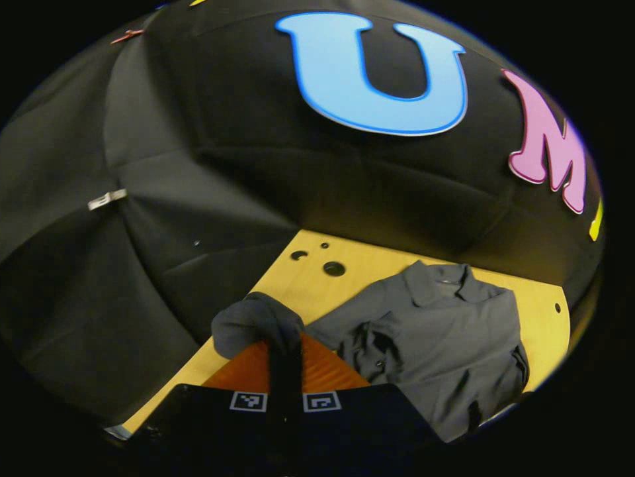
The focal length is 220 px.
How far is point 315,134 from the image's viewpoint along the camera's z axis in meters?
0.36

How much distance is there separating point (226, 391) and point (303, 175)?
448 millimetres

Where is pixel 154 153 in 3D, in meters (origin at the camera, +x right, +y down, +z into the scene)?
(-0.402, -0.255, 0.379)

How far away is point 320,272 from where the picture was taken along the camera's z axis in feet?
1.61

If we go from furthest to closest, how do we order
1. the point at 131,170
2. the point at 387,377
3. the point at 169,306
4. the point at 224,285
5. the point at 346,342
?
the point at 224,285
the point at 169,306
the point at 131,170
the point at 346,342
the point at 387,377

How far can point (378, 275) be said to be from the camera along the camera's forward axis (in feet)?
1.59

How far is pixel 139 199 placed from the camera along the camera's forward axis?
0.39 metres

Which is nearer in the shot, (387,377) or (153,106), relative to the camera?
(387,377)

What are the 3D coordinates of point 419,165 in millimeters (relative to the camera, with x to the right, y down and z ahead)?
(193, -152, 339)

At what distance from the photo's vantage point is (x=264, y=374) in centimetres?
8.7

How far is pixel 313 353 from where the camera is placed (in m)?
0.12

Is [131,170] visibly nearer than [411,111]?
No

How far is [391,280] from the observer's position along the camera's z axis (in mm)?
442

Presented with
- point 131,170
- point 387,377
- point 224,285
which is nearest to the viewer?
point 387,377

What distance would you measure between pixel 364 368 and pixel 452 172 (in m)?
0.40

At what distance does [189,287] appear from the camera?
547 mm

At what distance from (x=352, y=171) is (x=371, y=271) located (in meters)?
0.27

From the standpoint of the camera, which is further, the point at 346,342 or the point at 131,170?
the point at 131,170

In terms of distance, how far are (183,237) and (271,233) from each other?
26.3 cm

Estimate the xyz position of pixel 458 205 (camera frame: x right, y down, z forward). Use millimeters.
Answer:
(300, -78, 369)

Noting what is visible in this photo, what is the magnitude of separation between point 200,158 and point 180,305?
500 millimetres

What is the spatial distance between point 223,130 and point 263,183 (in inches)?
7.03

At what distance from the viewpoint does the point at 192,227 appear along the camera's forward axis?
20.35 inches
